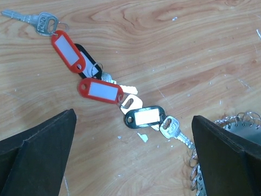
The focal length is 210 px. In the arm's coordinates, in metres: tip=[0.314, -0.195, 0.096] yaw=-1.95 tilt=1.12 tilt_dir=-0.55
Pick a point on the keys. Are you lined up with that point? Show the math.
Keys: at (99, 91)
Going straight down, the gripper lands at: (107, 124)
Gap right in the picture: about -0.012 m
Gap up in the picture: about 0.034 m
Picture right, in the arm's axes = (cos(yaw), sin(yaw)) = (cos(-1.95), sin(-1.95)) = (-0.370, -0.929)
Picture up, in the arm's axes = (-sin(yaw), cos(yaw)) = (0.929, -0.370)
Move = gap right * picture right + gap up * picture up = -0.012 * (-0.370, -0.929) + 0.034 * (0.929, -0.370) = (0.036, -0.001) m
Target = tip + move = (0.314, -0.195) + (0.036, -0.001) = (0.350, -0.196) m
Distance to move = sqrt(0.036^2 + (-0.001)^2) = 0.036 m
Lined up (within 0.02 m)? 0.036 >= 0.02, so no
